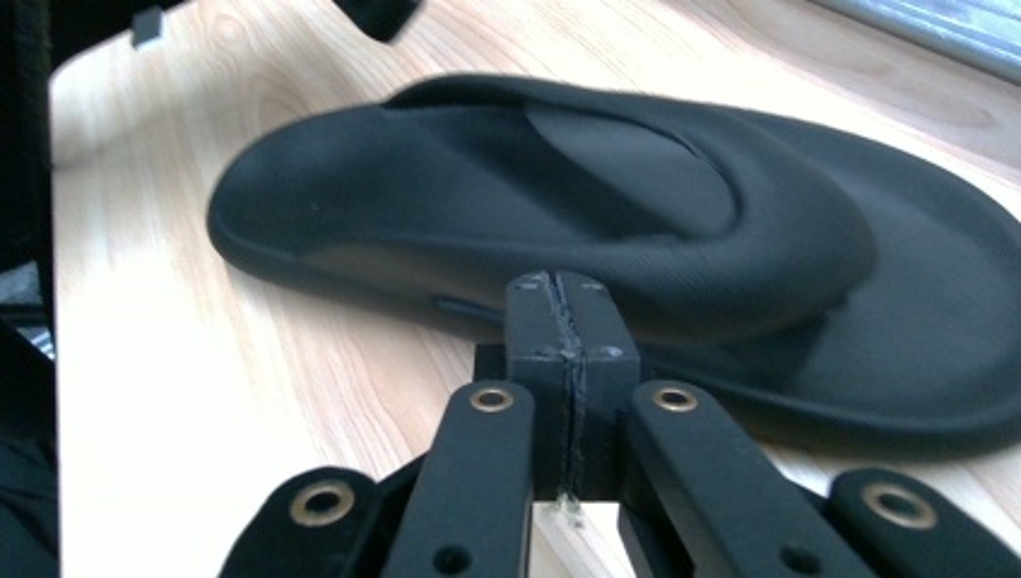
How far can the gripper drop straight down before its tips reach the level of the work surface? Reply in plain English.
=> I'd estimate 2.3in.
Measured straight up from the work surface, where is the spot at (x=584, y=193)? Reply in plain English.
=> Its height is 1.3in.
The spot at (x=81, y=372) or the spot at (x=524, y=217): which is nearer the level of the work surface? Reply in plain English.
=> The spot at (x=81, y=372) is lower.
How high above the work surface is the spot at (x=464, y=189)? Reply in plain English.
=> Its height is 1.2in.
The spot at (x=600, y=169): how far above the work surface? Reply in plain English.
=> Its height is 1.4in.
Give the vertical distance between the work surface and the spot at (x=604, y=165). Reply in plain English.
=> Its height is 1.4in.
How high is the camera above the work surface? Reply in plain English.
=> The camera is at 6.2in.
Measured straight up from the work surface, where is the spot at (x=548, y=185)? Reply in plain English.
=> Its height is 1.3in.
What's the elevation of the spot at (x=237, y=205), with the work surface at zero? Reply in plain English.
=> It's 1.3in up.
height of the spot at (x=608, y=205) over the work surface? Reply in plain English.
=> It's 1.2in up.
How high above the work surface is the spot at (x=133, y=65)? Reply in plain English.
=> It's 0.0in up.
